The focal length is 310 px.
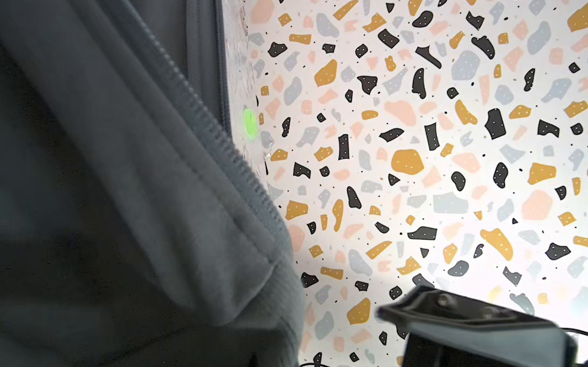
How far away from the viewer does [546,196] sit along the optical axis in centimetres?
66.5

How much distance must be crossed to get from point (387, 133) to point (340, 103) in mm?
120

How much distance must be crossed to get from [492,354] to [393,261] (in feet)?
1.925

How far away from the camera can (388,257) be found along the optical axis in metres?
0.686

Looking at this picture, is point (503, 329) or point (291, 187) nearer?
point (503, 329)

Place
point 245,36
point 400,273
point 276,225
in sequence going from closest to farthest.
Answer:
point 276,225 → point 245,36 → point 400,273

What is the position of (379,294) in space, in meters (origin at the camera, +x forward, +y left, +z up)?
(0.686, -0.187, -0.233)

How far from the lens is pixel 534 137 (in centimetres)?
66.9

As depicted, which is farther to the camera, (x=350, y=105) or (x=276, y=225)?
(x=350, y=105)

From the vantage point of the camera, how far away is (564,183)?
66.3 centimetres

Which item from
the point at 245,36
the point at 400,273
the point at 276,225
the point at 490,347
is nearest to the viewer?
the point at 276,225

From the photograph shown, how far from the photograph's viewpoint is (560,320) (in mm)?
660

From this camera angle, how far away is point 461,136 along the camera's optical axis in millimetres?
679

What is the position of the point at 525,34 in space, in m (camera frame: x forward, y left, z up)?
(0.673, -0.458, 0.276)

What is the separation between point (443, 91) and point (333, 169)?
27.1 centimetres

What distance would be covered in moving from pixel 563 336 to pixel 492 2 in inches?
28.84

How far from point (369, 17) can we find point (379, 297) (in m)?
0.573

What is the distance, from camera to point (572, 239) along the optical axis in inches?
26.00

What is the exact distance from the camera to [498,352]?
0.124 metres

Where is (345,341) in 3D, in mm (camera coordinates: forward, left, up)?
(690, -113, -338)

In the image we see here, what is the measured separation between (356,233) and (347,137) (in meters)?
0.201

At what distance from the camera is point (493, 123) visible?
67.5 centimetres

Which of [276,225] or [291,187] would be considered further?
[291,187]
